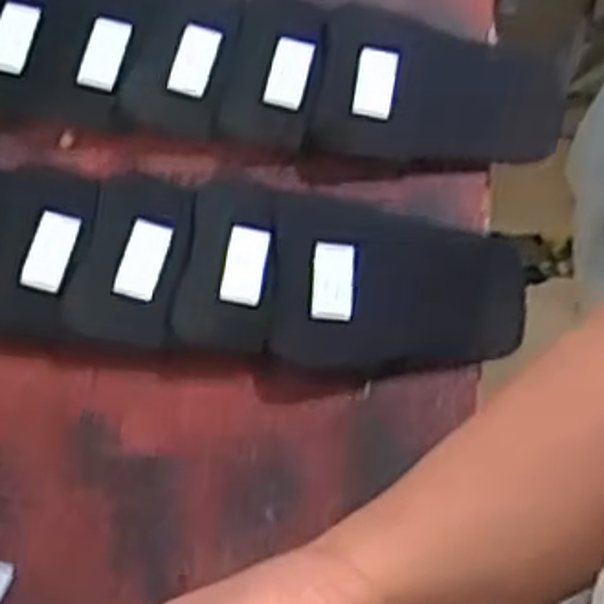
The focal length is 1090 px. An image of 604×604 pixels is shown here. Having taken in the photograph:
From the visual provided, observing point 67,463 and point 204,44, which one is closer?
point 67,463

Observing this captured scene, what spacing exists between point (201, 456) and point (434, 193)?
8.00 inches

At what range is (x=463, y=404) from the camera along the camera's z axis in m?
0.58

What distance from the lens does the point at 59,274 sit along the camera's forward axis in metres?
0.59

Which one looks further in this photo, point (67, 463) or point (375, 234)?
point (375, 234)

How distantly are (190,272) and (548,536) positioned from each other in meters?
0.26

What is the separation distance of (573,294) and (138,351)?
3.407 ft

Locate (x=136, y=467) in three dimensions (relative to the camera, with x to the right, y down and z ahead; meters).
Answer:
(-0.085, 0.085, 0.552)

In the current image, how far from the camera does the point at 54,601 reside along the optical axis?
52.2cm

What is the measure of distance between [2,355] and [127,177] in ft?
0.41

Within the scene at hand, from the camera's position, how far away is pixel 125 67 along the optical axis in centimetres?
65.0

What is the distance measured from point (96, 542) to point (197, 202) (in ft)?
0.64

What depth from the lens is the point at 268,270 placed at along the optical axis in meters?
0.59

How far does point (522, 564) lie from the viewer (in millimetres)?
400

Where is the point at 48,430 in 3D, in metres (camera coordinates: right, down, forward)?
(-0.131, 0.066, 0.554)

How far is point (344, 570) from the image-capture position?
0.39 meters

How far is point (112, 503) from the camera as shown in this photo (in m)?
0.54

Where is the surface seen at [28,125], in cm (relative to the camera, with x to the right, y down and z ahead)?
(-15.6, -9.9, 62.8)

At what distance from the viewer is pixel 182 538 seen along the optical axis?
0.54 m

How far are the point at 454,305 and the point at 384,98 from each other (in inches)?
5.26
